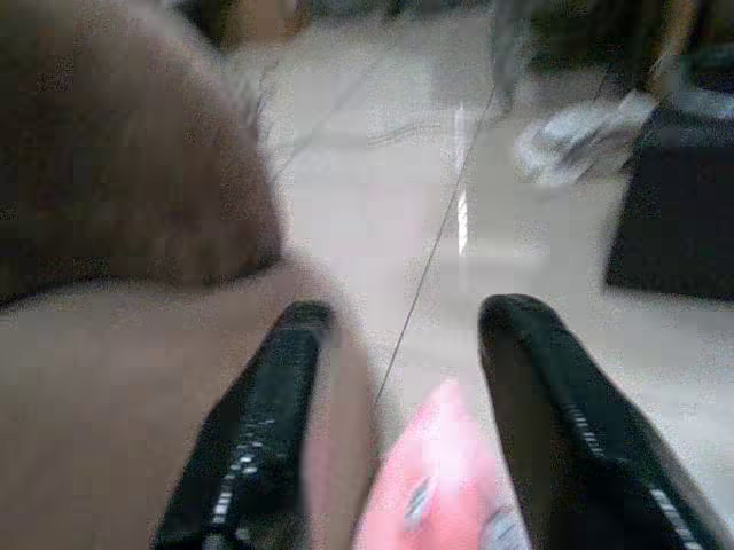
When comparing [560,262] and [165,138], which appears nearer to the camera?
[165,138]

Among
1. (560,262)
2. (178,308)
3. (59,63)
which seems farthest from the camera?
(560,262)

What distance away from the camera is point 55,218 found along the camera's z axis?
17.49 inches

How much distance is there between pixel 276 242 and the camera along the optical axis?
1.606 ft

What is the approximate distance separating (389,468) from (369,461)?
0.070 feet

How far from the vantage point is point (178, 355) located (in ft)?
1.31

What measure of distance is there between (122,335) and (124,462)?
145 mm

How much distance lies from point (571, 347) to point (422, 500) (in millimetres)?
260

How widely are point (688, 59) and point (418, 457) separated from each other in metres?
0.85

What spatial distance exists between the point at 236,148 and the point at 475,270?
25.21 inches

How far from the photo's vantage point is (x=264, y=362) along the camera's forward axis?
0.07 m

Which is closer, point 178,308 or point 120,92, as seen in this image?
point 120,92

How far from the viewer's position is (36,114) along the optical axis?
39.9 centimetres

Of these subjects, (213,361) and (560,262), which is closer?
(213,361)

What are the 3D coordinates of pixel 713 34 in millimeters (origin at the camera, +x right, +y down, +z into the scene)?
(578, -403, 791)

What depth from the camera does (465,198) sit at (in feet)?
3.74

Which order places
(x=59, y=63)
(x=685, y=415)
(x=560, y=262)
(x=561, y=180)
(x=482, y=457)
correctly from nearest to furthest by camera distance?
(x=482, y=457) → (x=59, y=63) → (x=685, y=415) → (x=560, y=262) → (x=561, y=180)

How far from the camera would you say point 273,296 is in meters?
0.46

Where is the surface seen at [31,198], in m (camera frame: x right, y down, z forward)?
(-0.318, -0.071, 0.438)

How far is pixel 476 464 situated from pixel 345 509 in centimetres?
9.5

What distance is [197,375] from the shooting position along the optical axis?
0.38 m

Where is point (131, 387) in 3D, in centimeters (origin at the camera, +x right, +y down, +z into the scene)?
(-19.2, 9.2, 37.6)

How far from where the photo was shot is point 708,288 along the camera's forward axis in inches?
31.66
